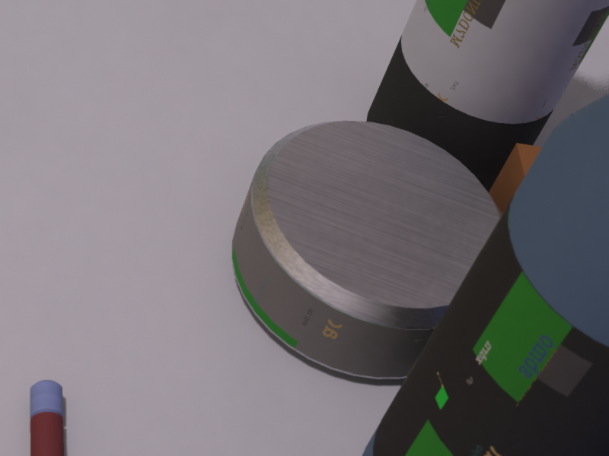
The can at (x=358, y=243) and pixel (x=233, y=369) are 2.1in apart.
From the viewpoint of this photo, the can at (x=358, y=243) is 15.1in away.
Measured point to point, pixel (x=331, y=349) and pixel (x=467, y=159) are 3.9in apart.
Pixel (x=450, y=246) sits 15.5in from the camera.
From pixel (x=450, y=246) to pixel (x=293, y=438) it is 3.0in.
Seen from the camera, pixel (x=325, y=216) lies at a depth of 15.2in.
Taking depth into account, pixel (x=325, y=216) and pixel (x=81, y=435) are 3.8in apart.
